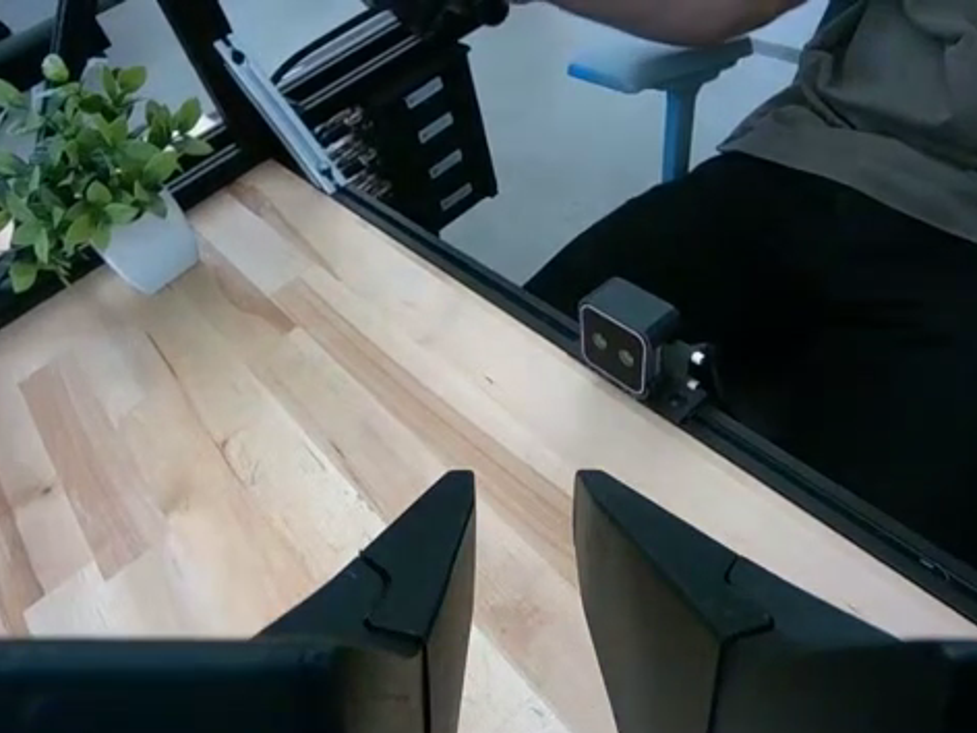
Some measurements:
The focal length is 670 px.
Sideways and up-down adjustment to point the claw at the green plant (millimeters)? left: 265 millimeters / up: 24 millimeters
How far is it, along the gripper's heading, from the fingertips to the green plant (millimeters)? roughly 351 millimeters
